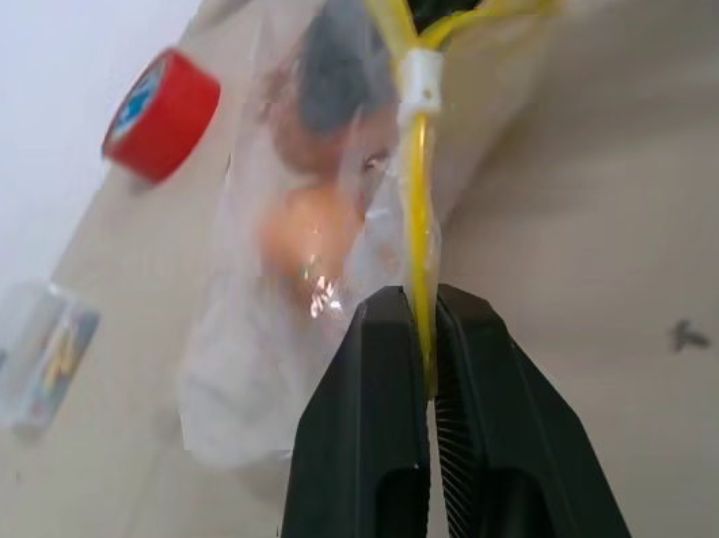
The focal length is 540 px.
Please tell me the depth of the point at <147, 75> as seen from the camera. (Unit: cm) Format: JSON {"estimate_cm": 46.9}
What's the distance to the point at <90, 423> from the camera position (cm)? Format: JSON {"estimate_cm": 33.8}
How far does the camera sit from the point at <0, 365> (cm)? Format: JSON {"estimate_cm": 44.9}
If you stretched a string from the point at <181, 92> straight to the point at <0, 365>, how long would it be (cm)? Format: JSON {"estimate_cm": 27.5}
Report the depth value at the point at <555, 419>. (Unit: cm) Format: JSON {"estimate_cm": 6.5}
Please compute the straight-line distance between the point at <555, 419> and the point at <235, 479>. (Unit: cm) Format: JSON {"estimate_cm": 17.3}
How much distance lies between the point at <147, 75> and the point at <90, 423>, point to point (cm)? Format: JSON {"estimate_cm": 30.1}
